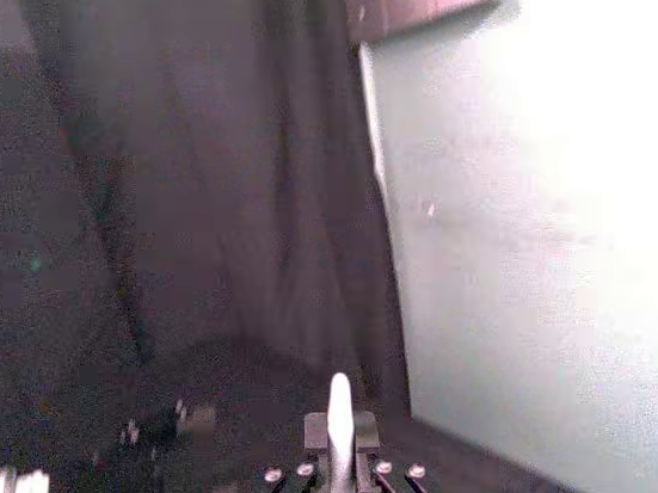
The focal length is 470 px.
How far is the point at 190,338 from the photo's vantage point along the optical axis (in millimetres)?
842

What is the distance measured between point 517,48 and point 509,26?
0.103 feet

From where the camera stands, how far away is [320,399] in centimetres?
61.7

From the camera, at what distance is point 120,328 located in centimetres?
76.3

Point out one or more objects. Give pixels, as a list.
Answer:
- spoon handle (340, 423)

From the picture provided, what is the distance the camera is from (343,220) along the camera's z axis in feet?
2.88

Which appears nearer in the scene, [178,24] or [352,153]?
[178,24]

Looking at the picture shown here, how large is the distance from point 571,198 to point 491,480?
0.40 meters

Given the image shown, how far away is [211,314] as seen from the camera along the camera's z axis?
0.85 metres

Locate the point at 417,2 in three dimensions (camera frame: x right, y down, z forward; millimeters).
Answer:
(129, -357, 695)

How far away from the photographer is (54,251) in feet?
2.24

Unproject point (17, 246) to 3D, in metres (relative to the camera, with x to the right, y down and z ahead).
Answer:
(-0.450, 0.000, 0.655)

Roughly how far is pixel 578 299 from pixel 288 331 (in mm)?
497

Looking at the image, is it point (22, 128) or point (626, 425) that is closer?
point (22, 128)

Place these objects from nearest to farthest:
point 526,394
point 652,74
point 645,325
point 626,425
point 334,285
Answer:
point 652,74 < point 645,325 < point 626,425 < point 526,394 < point 334,285

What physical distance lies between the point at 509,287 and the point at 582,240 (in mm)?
137

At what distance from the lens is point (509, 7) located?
2.109ft

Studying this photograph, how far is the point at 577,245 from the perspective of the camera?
66.2 centimetres
